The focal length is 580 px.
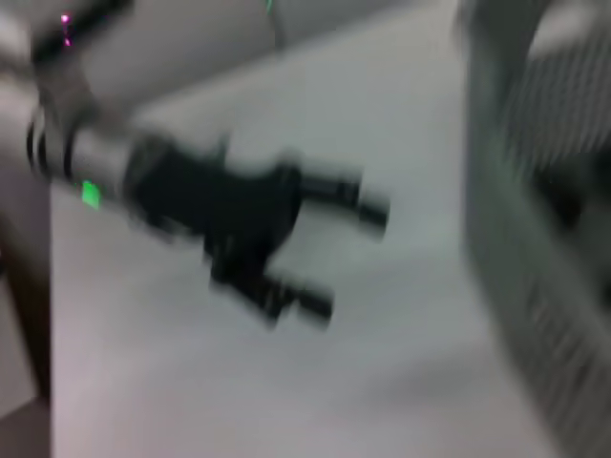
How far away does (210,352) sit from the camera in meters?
0.457

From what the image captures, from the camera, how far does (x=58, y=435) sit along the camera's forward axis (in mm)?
442

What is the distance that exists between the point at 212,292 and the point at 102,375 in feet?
0.351

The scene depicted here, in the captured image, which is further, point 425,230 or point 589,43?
point 425,230

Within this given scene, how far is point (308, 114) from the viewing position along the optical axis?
0.587 meters

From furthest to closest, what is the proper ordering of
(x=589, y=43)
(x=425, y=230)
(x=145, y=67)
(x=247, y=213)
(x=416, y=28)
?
(x=145, y=67) > (x=416, y=28) > (x=425, y=230) > (x=589, y=43) > (x=247, y=213)

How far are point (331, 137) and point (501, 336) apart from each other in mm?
249

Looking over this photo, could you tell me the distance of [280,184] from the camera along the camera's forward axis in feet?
1.121

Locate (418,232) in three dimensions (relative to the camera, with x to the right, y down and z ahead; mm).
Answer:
(90, 1, 482)

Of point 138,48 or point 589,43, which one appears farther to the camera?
point 138,48

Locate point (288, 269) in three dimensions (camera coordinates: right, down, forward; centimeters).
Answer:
(-1.9, 3.3, 48.7)

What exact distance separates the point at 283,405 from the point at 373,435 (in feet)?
0.226

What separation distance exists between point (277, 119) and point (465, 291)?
0.874 ft

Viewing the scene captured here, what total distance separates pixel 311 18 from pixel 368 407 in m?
0.461

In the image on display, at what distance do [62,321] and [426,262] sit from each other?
1.029ft

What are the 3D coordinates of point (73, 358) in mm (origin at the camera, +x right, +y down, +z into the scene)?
(-195, 105, 479)

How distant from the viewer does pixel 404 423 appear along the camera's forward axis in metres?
0.398

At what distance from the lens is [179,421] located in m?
0.430

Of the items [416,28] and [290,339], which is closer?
[290,339]

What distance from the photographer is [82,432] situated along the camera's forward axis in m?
0.440

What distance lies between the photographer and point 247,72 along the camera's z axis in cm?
64.2

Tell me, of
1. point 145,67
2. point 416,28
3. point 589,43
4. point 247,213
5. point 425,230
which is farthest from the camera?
point 145,67

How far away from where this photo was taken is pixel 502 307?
410 millimetres
